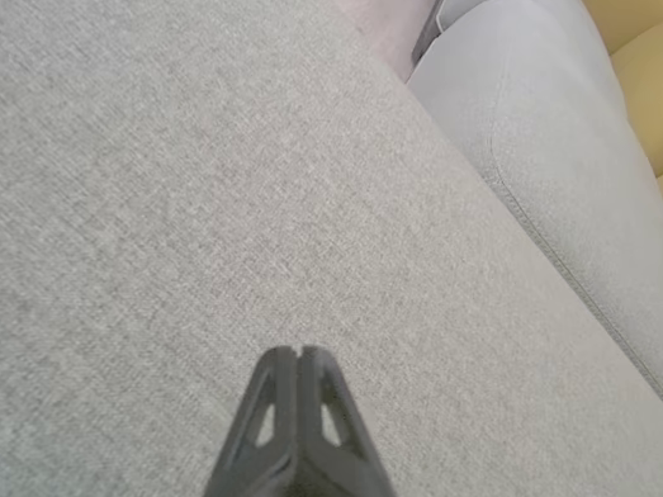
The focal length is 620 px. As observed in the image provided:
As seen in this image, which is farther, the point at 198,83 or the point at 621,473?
the point at 621,473

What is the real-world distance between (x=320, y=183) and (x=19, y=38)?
0.111 m

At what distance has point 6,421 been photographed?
117mm

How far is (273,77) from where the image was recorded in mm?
257

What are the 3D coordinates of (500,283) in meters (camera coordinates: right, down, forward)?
(0.084, 0.018, 0.316)

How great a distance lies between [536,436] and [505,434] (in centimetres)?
2.7

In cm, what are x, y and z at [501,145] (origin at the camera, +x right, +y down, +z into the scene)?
(17.4, -10.5, 66.7)

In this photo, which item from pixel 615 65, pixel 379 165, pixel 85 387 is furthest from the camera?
pixel 615 65

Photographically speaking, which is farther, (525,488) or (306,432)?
(525,488)

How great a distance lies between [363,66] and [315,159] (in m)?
0.128

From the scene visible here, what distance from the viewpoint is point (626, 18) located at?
8.477ft

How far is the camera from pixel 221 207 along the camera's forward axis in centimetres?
19.1

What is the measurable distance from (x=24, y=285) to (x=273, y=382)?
7.4 centimetres

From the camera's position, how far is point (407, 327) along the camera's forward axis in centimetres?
22.9

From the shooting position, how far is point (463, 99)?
80.6cm

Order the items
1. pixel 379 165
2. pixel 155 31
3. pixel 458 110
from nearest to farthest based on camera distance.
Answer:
1. pixel 155 31
2. pixel 379 165
3. pixel 458 110

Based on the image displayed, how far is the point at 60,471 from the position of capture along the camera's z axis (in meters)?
0.119

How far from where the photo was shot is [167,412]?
142mm

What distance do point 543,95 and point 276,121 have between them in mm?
701

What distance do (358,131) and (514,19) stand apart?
1049 mm

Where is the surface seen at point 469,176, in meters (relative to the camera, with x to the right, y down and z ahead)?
(0.085, -0.043, 0.395)

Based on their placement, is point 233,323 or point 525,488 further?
point 525,488

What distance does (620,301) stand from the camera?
661mm
